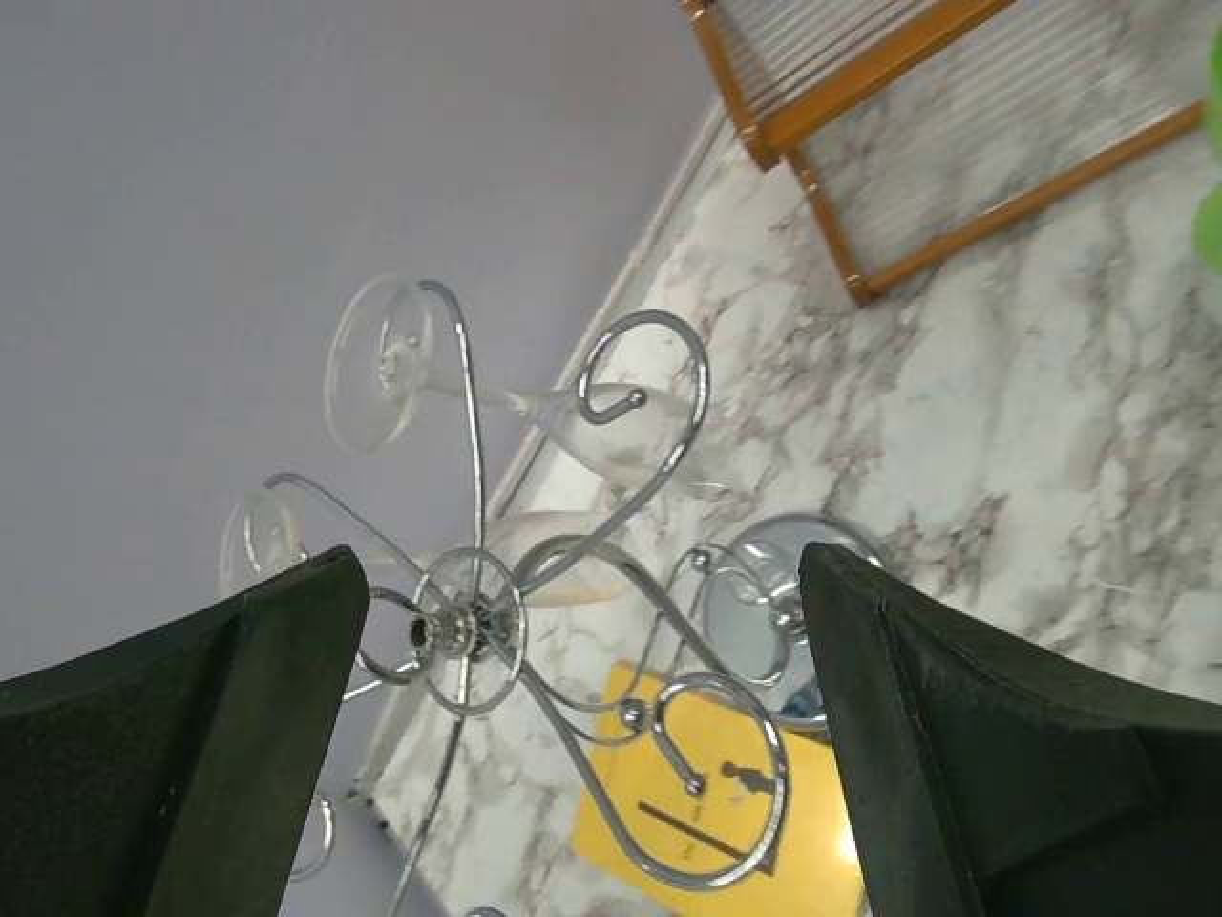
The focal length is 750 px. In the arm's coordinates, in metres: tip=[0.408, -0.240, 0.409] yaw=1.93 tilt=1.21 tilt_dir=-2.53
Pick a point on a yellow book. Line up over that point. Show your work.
Yellow book: pixel (697, 835)
Going straight down, the gripper lands at: (954, 628)
Gap right in the picture ≈ -0.181 m
Gap up in the picture ≈ -0.136 m
Picture right, in the arm's axes = (cos(yaw), sin(yaw)) = (cos(1.93), sin(1.93)) = (-0.352, 0.936)
Picture up, in the arm's axes = (-sin(yaw), cos(yaw)) = (-0.936, -0.352)
Move = gap right * picture right + gap up * picture up = -0.181 * (-0.352, 0.936) + (-0.136) * (-0.936, -0.352) = (0.191, -0.122) m
New position = tip + move = (0.408, -0.240) + (0.191, -0.122) = (0.599, -0.362) m
Length of the move = sqrt(0.191^2 + (-0.122)^2) = 0.227 m
Lined up before moving (within 0.02 m)? 0.227 >= 0.02, so no
